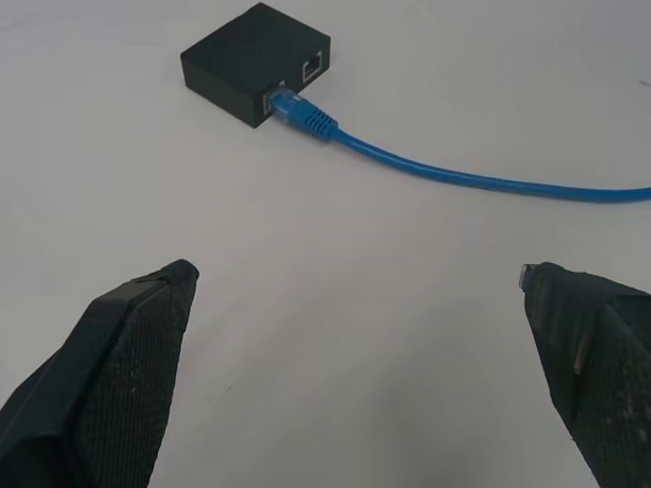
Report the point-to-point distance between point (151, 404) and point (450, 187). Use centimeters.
Roughly 14.9 centimetres in a straight line.
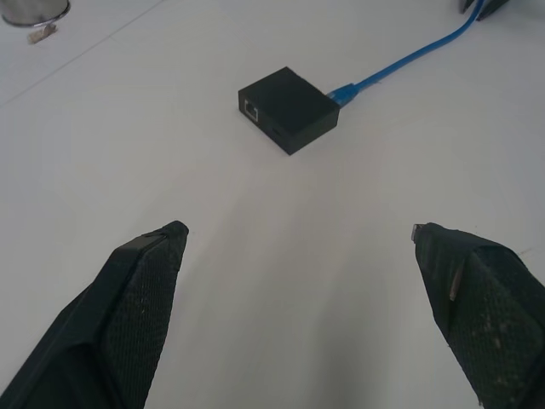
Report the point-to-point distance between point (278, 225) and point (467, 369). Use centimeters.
Roughly 12.5 centimetres in a straight line.
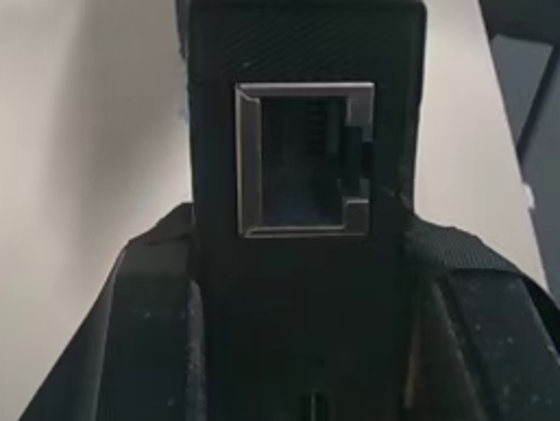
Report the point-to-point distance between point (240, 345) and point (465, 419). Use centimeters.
Roughly 2.5 centimetres in a straight line.
